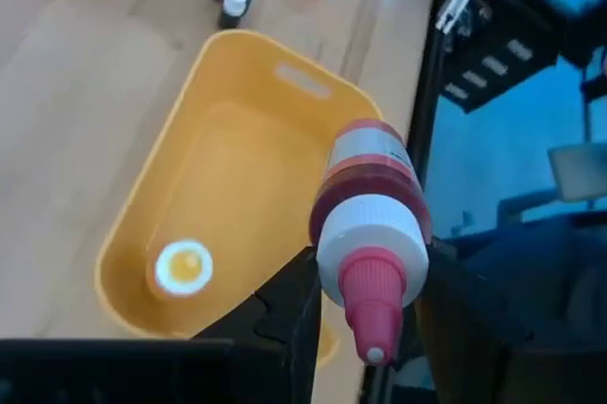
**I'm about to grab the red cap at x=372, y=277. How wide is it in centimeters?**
1.2 cm.

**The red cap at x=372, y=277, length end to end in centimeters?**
2.6 cm.

